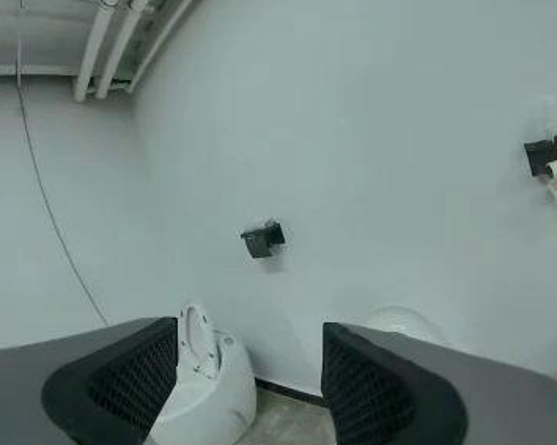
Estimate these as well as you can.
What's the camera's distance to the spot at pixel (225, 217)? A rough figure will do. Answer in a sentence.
I'd estimate 4 ft.
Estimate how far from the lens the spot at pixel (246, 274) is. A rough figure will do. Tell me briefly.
4 ft.
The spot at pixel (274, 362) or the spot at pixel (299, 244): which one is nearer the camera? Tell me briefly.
The spot at pixel (299, 244), by the look of it.
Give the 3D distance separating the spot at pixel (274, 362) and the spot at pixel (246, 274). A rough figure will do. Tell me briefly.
~2 ft
